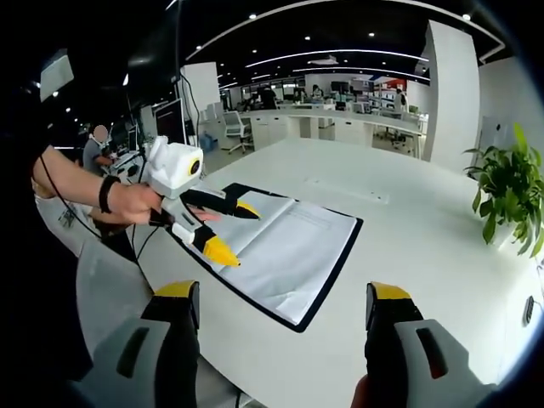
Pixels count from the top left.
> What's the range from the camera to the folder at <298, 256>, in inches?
About 13.8 inches.
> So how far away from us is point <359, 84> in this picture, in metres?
About 3.711 metres.
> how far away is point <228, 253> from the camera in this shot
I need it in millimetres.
About 209 millimetres.
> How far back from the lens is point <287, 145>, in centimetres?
About 104.3 centimetres.
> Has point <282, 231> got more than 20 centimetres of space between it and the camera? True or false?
True.
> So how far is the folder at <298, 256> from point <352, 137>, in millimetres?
About 2276 millimetres.
